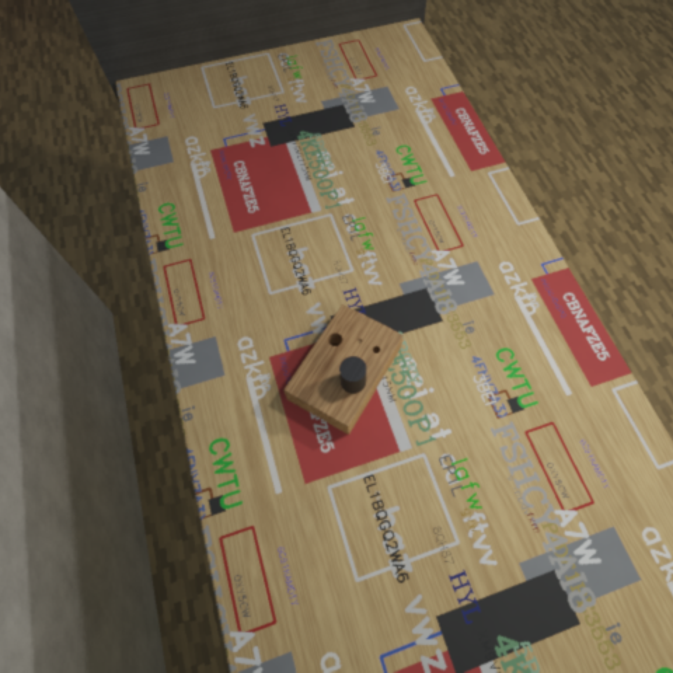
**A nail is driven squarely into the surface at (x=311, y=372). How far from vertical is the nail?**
0 degrees

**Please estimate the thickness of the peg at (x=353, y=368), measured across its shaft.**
3.1 cm

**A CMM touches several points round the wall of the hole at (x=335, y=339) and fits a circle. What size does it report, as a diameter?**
1.9 cm

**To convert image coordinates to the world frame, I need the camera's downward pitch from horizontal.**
64 degrees

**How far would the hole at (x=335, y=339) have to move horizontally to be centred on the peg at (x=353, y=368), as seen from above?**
6.1 cm

